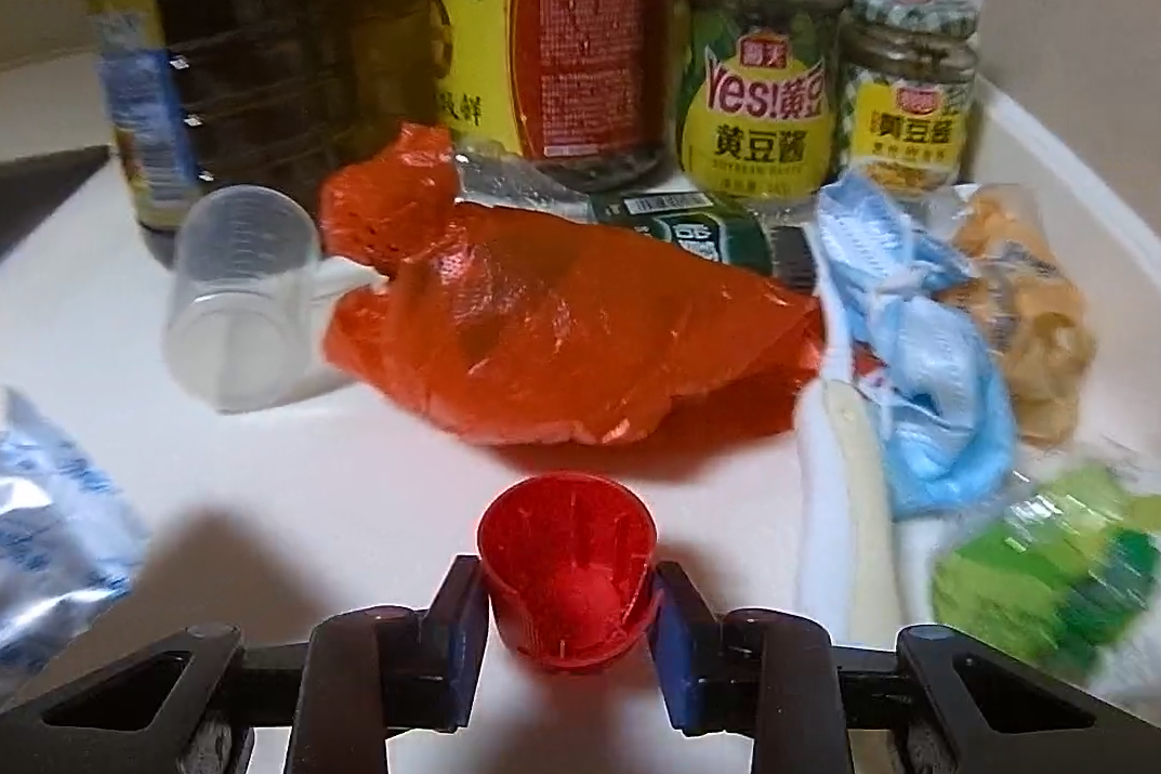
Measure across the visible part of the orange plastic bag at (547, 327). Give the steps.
Real span ≈ 6.0 cm
Edges: (495, 444), (594, 225)
Span in pixels = √((594 − 495)² + (444 − 225)²) = 240 px
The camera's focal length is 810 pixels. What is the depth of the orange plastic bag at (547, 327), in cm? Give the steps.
Distance = focal length × real span / span in pixels = 810 × 6.0 / 240 = 20.2 cm
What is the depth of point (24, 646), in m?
0.12
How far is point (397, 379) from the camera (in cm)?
20.3
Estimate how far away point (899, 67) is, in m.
0.29
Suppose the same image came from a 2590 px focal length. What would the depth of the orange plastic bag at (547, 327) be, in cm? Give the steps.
Distance = focal length × real span / span in pixels = 2590 × 6.0 / 240 = 64.8 cm
